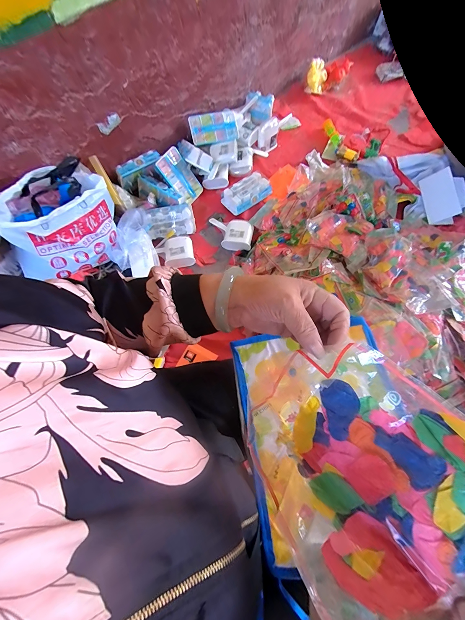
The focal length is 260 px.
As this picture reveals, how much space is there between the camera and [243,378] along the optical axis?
35.8 cm

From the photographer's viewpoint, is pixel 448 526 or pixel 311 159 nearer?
pixel 448 526

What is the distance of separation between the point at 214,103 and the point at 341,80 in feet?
2.257

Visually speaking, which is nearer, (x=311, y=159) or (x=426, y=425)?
(x=426, y=425)

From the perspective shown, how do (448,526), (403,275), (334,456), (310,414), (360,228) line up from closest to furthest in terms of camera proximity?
(448,526) < (334,456) < (310,414) < (403,275) < (360,228)

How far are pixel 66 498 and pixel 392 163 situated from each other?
49.06 inches

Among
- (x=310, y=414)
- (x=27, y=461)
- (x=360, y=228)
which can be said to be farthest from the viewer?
(x=360, y=228)

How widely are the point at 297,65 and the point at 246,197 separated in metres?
0.815

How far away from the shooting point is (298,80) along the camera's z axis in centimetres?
127.8

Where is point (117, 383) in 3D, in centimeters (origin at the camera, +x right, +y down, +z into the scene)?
(-9.8, 6.3, 22.4)

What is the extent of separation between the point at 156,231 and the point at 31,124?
42.4 cm

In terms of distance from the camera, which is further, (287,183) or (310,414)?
(287,183)

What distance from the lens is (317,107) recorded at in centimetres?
123.1

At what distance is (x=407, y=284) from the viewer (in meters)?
0.760

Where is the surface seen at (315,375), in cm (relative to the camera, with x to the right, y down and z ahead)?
(8.2, 6.5, 25.7)

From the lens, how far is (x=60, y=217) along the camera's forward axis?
2.049ft

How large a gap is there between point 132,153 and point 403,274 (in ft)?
3.261

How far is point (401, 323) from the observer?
2.332 ft

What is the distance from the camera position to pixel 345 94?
1.240 m

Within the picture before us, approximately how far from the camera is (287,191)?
1.026 m

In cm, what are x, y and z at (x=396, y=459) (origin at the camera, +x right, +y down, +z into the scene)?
(12.3, 11.3, 19.6)

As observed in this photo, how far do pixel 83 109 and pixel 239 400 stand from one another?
93.6 cm

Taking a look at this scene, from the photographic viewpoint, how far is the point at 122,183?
94.8cm
